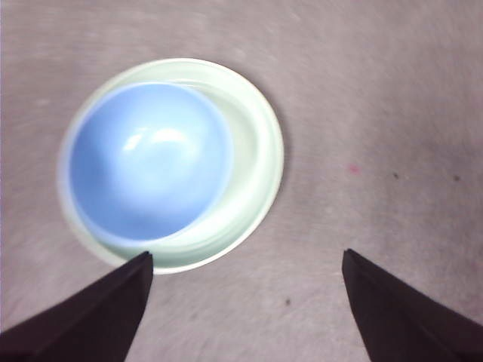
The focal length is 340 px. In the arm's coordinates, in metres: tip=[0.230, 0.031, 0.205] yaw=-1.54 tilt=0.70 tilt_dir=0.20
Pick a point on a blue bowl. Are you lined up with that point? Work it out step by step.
Blue bowl: at (149, 157)
Going straight down, the gripper lands at: (277, 280)
Error right in the image ≈ -0.123 m
Error up in the image ≈ 0.115 m
Image right, in the arm's axes = (cos(yaw), sin(yaw)) = (cos(-1.54), sin(-1.54)) = (0.031, -1.000)
Image up, in the arm's axes = (-sin(yaw), cos(yaw)) = (1.000, 0.031)
Move = error right × image right + error up × image up = -0.123 × (0.031, -1.000) + 0.115 × (1.000, 0.031) = (0.111, 0.127) m
Goal = tip + move = (0.230, 0.031) + (0.111, 0.127) = (0.341, 0.158) m
Length of the move = √(0.111² + 0.127²) = 0.169 m
Lined up (within 0.02 m)? 0.169 ≥ 0.02, so no
